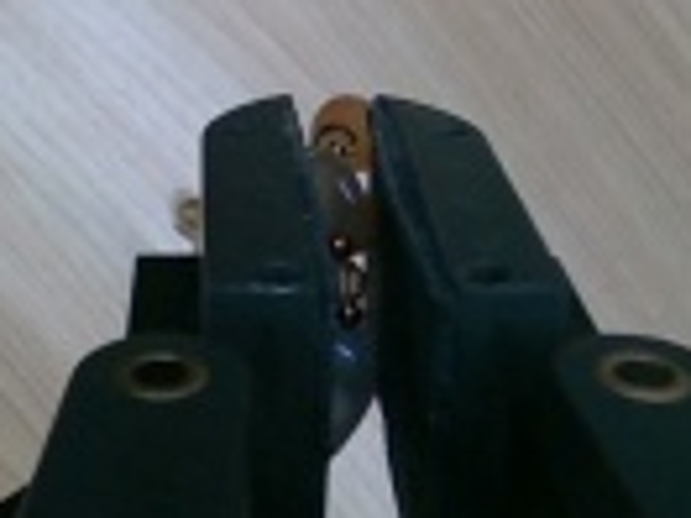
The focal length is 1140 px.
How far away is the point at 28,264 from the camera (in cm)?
27.3

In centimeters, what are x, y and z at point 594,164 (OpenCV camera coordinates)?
(6.4, -2.5, 30.5)

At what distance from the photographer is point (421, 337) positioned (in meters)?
0.08

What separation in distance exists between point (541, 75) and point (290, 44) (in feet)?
0.22

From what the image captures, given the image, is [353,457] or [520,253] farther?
[353,457]

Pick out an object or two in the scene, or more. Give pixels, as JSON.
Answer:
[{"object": "beads", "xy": [337, 211]}]

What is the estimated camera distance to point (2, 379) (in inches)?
10.59

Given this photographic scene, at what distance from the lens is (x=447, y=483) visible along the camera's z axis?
0.264 feet

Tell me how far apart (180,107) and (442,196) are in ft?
0.68

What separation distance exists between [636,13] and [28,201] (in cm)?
17.0

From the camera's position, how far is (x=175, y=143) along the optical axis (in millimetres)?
284

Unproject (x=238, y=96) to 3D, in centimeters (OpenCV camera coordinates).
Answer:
(-2.8, -4.2, 28.9)

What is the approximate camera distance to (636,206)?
306 millimetres

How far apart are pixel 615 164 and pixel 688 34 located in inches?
1.73

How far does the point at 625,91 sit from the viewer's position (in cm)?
30.9

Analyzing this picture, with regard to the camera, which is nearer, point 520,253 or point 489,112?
point 520,253

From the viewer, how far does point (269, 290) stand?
77 millimetres
